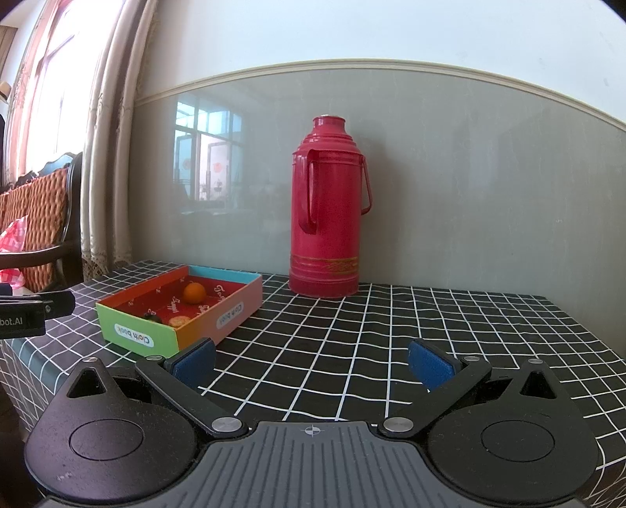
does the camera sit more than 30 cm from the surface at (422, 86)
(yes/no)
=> Yes
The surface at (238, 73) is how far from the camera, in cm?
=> 66.8
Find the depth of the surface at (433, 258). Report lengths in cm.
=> 65.0
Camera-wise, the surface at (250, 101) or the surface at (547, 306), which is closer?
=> surface at (547, 306)
